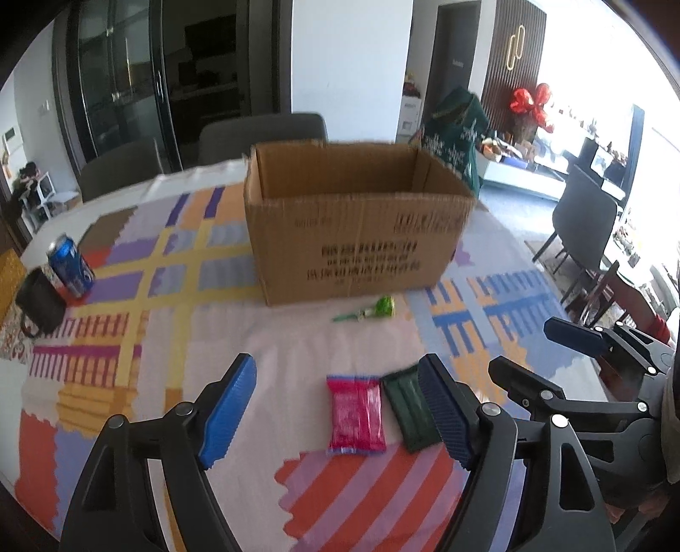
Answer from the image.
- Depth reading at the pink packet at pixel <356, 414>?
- 22.5 centimetres
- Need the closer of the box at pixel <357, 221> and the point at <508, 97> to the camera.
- the box at pixel <357, 221>
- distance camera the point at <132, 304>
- 30.3 centimetres
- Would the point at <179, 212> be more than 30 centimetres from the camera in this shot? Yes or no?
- yes
